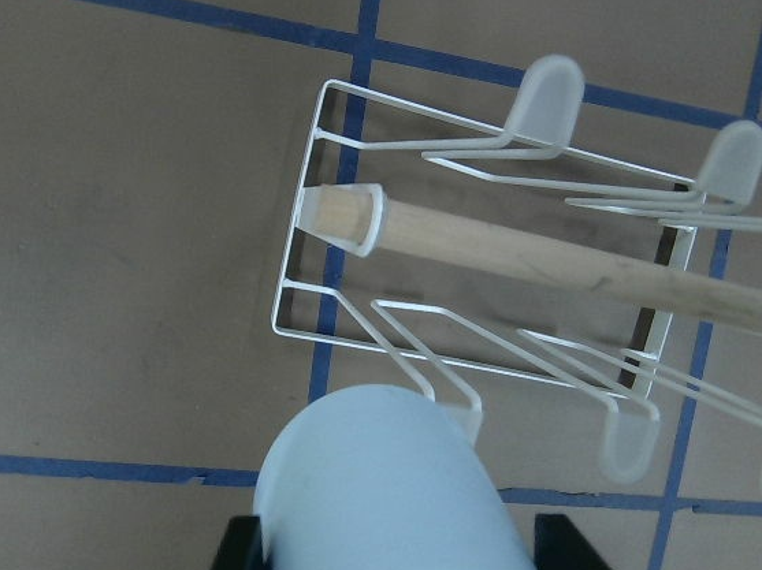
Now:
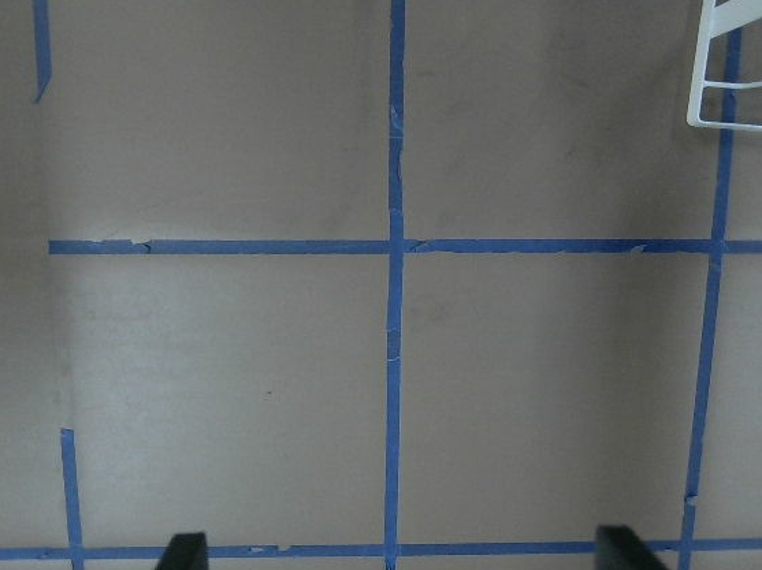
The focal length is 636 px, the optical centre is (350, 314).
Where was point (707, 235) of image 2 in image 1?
hidden
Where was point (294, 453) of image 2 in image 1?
out of view
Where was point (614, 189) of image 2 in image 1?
[167, 402]
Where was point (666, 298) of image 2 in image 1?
hidden
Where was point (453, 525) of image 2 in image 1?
out of view
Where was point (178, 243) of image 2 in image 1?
out of view
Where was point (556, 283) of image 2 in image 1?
[78, 518]
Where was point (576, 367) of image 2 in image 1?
out of view
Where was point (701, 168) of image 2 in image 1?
[287, 385]
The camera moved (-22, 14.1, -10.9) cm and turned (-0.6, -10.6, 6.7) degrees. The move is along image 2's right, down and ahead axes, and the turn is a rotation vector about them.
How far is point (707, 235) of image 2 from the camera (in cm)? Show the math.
Same point in image 1: hidden, so can't triangulate
Depth ≈ 46.9 cm
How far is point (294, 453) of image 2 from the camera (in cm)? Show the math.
Same point in image 1: out of view, so can't triangulate
Depth ≈ 48.9 cm
